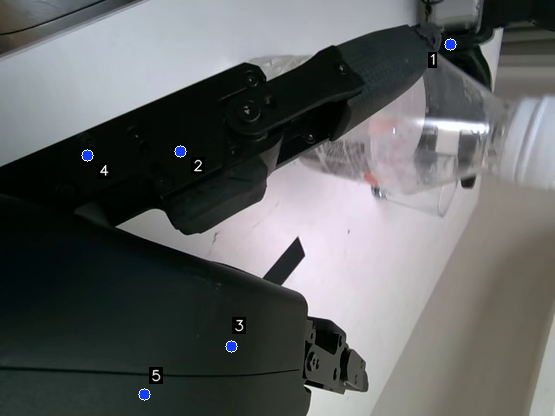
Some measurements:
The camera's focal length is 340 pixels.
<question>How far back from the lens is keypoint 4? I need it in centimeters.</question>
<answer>Approx. 6.4 centimetres</answer>
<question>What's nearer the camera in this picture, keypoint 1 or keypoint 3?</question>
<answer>Keypoint 3</answer>
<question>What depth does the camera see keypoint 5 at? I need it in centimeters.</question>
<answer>Approx. 5.7 centimetres</answer>
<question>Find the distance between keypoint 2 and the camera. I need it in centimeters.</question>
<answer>Approx. 6.9 centimetres</answer>
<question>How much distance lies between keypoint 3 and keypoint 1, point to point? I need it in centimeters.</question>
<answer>Approx. 38.0 centimetres</answer>
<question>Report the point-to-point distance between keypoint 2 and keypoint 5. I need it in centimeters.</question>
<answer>Approx. 4.5 centimetres</answer>
